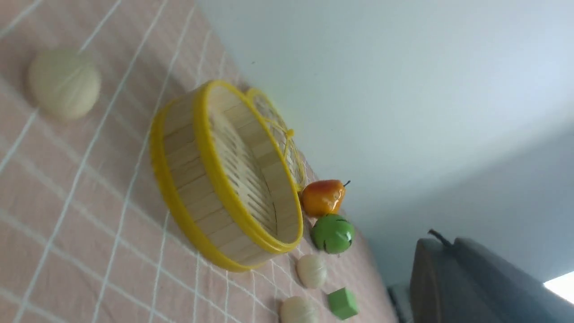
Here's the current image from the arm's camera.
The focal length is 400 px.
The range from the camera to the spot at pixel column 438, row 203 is 47 inches.
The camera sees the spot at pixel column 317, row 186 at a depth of 31 inches.
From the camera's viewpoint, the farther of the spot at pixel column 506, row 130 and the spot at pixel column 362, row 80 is the spot at pixel column 506, row 130.
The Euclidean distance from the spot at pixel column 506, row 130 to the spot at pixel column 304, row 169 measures 21 inches.
